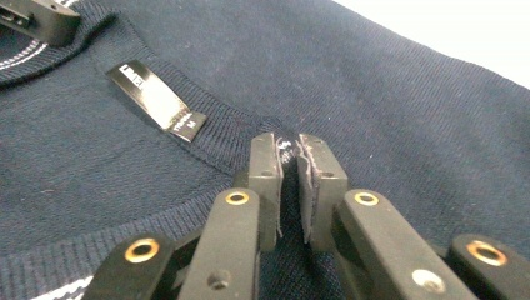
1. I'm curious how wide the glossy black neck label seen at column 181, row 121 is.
Just about 0.018 meters.
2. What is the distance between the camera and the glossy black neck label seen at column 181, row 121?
It's about 0.130 meters away.
